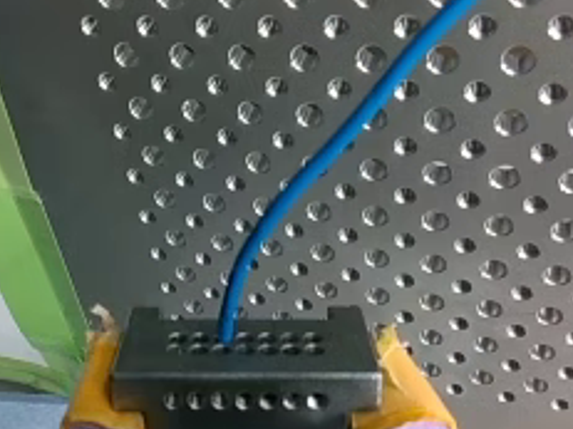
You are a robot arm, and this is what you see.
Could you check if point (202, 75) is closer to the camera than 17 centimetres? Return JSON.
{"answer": false}

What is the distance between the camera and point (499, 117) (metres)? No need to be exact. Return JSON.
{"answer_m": 0.23}

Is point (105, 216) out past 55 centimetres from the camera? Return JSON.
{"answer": false}

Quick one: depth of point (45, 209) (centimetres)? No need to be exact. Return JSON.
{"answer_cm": 31}

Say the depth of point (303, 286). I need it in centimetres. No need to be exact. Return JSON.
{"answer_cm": 30}

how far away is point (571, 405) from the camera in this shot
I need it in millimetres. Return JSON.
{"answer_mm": 310}

